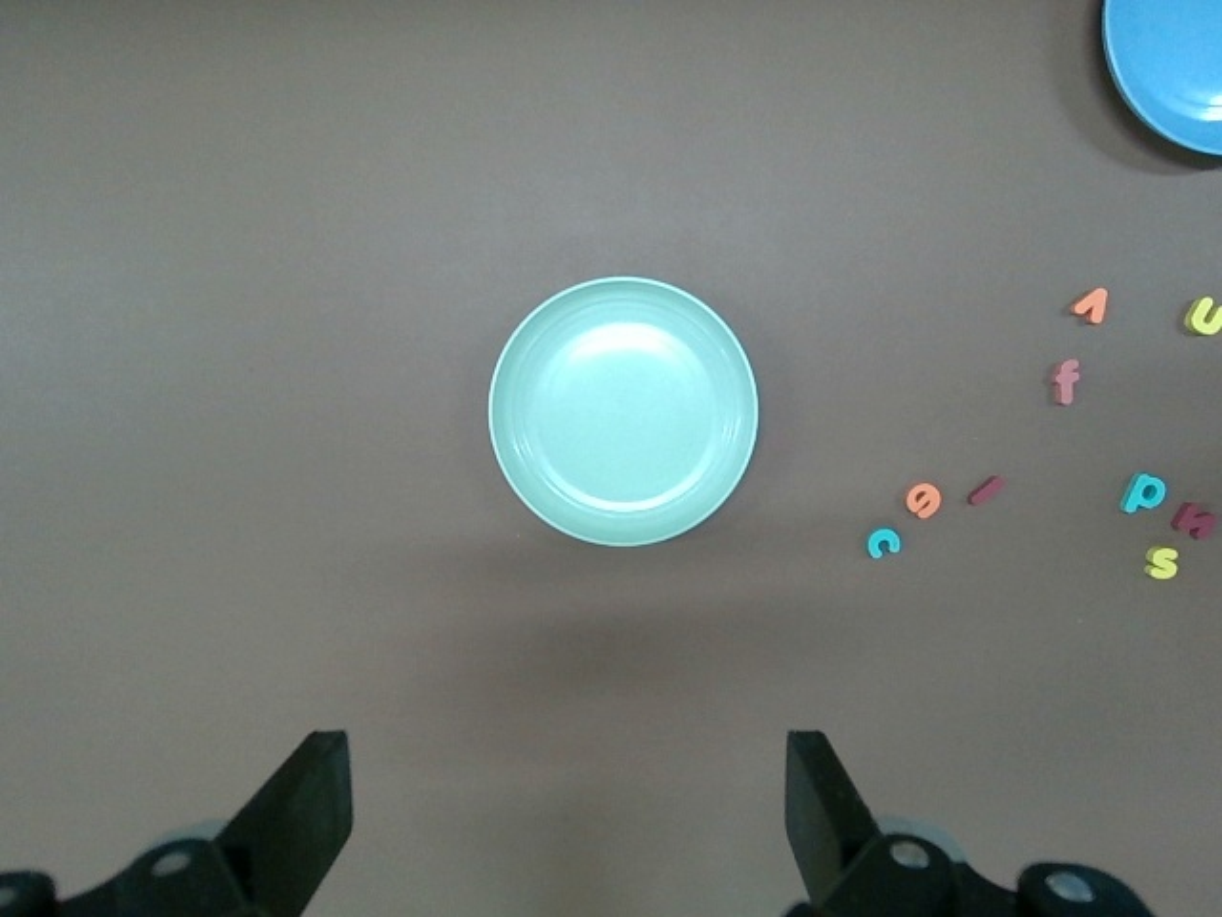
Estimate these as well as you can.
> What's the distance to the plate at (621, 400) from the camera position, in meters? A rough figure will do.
0.56 meters.
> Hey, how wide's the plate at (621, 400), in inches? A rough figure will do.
Somewhere near 8 inches.
